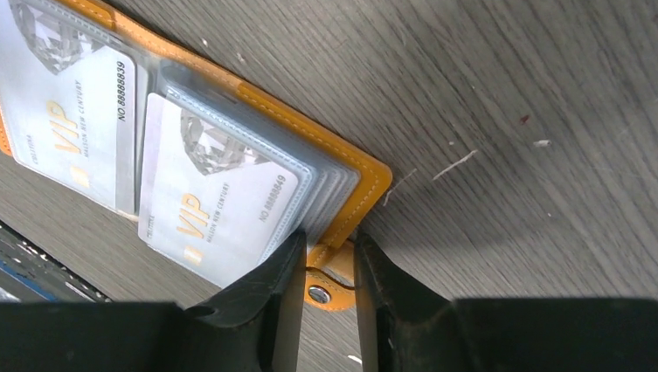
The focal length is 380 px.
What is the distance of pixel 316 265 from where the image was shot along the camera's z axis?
0.152 metres

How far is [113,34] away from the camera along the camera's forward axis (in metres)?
0.120

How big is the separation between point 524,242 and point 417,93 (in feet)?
0.210

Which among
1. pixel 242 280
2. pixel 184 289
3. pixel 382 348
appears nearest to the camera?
pixel 382 348

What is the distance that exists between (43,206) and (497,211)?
238 mm

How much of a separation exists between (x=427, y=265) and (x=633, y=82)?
88 millimetres

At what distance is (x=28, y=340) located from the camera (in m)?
0.032

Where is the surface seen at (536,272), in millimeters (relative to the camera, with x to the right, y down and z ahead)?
(74, 30, 131)

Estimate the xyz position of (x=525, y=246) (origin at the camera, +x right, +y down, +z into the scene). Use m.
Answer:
(0.067, 0.021, 0.126)

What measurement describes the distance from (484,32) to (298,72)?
2.04 inches

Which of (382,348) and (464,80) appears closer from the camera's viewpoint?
(382,348)

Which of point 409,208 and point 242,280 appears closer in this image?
point 242,280

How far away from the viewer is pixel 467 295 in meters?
0.150

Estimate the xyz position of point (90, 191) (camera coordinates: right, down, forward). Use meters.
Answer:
(-0.108, 0.003, 0.172)

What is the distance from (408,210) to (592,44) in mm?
70

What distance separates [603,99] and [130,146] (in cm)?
15.1

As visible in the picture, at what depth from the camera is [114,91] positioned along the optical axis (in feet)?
0.422

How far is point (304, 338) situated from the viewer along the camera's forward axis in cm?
21.6

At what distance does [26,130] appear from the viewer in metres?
0.157

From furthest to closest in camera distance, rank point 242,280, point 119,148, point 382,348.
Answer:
point 119,148, point 242,280, point 382,348

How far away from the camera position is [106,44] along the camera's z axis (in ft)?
0.389

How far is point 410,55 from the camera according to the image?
0.100 meters

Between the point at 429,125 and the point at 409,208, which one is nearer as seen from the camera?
the point at 429,125
